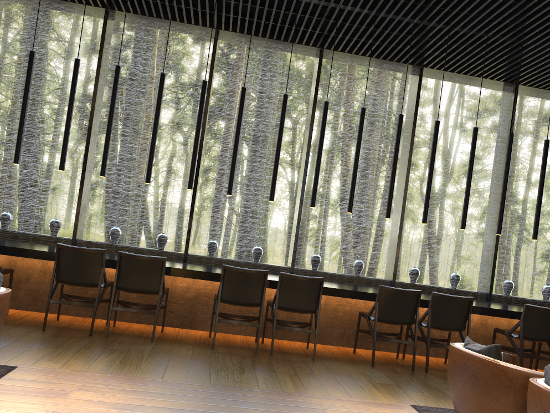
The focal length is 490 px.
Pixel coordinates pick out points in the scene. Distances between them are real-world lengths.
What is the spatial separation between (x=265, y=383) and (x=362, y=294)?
6.50 feet

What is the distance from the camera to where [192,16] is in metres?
6.65

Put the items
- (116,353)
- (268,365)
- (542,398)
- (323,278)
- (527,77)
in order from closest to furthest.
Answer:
1. (542,398)
2. (116,353)
3. (268,365)
4. (323,278)
5. (527,77)

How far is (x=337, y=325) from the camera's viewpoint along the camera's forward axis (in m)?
5.70

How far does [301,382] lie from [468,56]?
5013 millimetres

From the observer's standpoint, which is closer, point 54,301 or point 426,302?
point 54,301

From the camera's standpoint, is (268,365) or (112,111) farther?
(112,111)

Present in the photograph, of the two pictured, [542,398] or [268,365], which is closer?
[542,398]

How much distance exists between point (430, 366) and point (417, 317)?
0.69m

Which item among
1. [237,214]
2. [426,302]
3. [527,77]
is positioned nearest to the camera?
[426,302]

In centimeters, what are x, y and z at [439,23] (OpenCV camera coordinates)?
(196, -218, 597)

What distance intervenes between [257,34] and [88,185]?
10.4ft

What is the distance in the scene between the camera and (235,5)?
6.70 meters

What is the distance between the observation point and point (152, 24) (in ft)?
23.2

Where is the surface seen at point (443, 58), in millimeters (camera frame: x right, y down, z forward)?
(2353, -2054, 6965)

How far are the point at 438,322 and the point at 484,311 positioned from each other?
0.84m

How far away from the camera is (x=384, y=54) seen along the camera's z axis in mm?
7018

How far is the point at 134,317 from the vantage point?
5.44 metres

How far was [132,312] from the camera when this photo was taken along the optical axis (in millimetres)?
5437

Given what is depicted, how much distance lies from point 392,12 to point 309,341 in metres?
3.94

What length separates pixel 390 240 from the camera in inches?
281

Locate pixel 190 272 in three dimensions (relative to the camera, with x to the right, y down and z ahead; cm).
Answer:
(-90, 71, 521)

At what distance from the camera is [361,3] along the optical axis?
619cm
